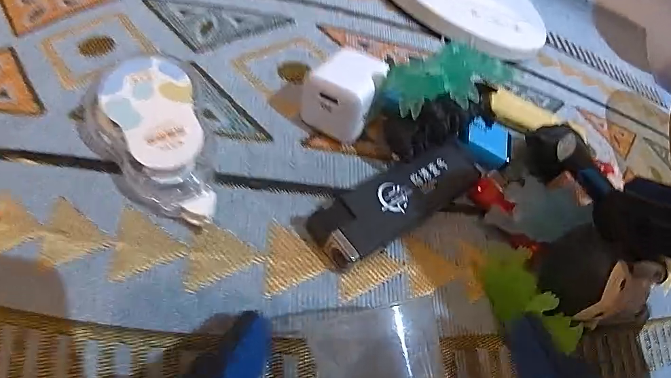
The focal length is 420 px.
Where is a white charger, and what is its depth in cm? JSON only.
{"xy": [340, 90], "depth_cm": 15.4}
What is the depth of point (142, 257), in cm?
11.8
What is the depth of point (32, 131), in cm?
11.7
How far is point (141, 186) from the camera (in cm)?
12.5
